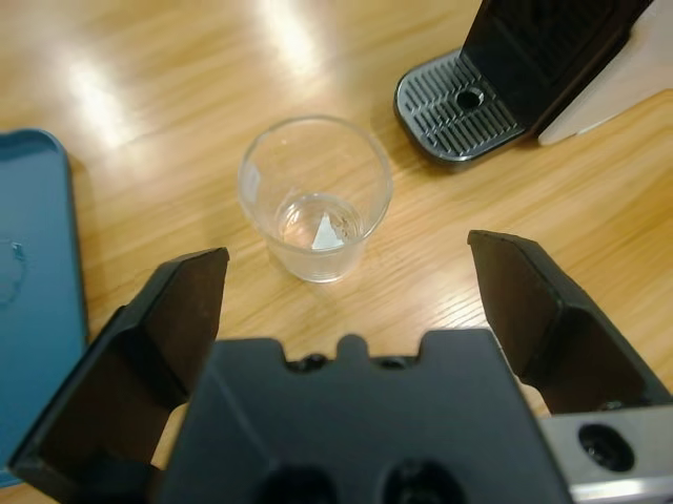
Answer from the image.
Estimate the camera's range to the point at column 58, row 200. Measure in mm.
221mm.
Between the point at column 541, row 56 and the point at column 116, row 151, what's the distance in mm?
Approximately 300mm.
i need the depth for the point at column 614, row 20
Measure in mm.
The point at column 614, row 20 sits about 146mm away.
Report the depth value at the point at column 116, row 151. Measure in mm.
Maybe 234mm.
